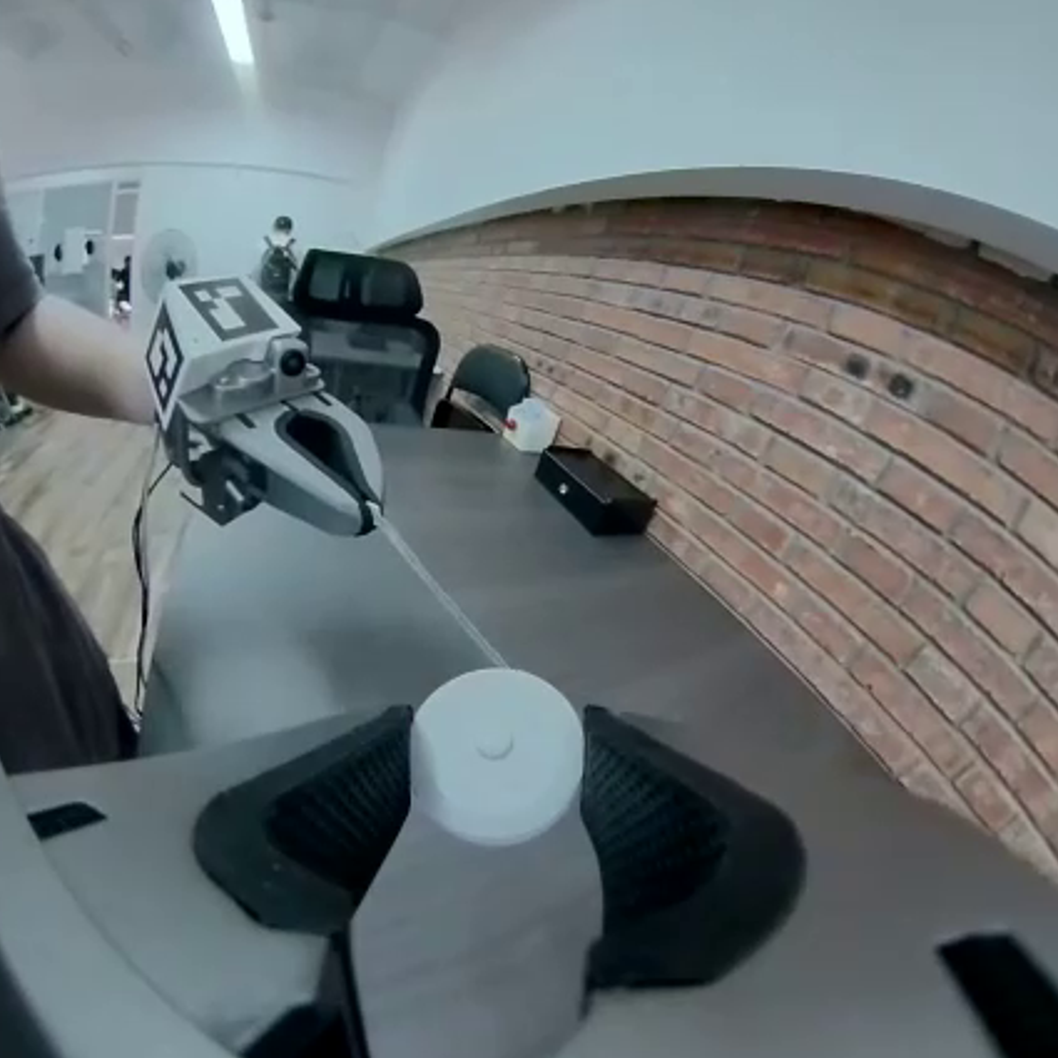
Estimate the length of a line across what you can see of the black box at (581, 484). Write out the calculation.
Actual size ≈ 26.0 cm
Endpoints: (544, 455), (640, 530)
Size in pixels = √((640 − 544)² + (530 − 455)²) = 122 px
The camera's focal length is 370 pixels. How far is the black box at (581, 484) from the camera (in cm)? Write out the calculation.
Distance = focal length × actual size / size in pixels = 370 × 26.0 / 122 = 78.9 cm
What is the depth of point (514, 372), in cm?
113.2
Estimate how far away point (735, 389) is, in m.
0.585
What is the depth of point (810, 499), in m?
0.488
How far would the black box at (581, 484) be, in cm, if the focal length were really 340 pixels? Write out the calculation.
Distance = focal length × actual size / size in pixels = 340 × 26.0 / 122 = 72.5 cm
